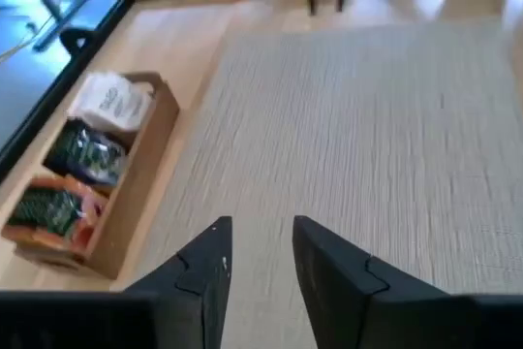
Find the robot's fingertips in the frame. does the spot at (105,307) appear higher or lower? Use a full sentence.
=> The spot at (105,307) is lower in the frame.
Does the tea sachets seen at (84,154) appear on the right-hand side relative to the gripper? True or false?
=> False.
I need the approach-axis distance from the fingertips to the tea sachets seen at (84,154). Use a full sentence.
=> The gripper's remaining advance to be level with the tea sachets seen at (84,154) is 22.3 cm.
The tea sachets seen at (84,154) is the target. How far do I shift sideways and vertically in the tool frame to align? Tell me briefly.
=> Shift 17.2 cm left and 3.5 cm down.
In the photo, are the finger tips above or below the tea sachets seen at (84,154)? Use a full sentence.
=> The finger tips appear below the tea sachets seen at (84,154) in the photo.
